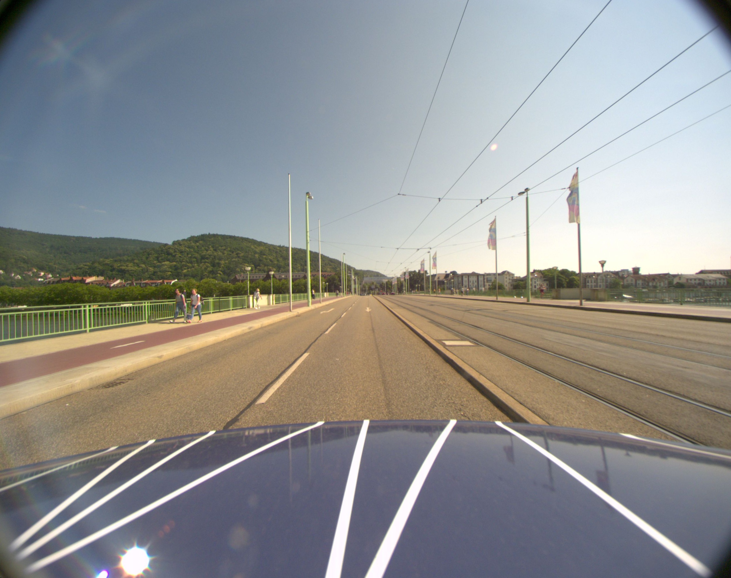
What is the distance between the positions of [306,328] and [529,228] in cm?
2322

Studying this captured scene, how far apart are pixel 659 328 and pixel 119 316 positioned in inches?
843

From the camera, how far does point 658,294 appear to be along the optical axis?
57.9 feet

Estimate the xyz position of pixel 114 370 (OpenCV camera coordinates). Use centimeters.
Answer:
(-527, 163, 536)

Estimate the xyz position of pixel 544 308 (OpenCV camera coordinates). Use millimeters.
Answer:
(13462, 1286, 19450)

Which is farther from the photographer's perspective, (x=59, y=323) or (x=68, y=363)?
(x=59, y=323)

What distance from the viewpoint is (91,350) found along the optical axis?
7190mm

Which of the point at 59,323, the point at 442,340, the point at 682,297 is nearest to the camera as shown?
the point at 442,340

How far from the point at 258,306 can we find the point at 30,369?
15.9 metres

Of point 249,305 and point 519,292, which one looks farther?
point 519,292

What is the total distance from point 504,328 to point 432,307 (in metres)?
11.1

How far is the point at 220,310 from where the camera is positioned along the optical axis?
1762 centimetres

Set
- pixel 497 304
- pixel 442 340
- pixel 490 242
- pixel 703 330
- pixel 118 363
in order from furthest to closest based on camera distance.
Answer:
pixel 490 242
pixel 497 304
pixel 703 330
pixel 442 340
pixel 118 363

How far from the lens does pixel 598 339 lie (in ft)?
24.8

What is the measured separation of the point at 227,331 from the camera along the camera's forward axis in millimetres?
10369

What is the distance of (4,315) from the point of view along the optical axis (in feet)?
23.7

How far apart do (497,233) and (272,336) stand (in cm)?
2924

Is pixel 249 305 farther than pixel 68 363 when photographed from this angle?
Yes

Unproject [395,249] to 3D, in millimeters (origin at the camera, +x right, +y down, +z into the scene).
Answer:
(2726, -4038, 24319)

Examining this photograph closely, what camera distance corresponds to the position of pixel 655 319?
12760 mm

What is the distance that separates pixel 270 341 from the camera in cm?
888

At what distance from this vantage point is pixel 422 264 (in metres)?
68.9

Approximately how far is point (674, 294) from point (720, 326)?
898 centimetres
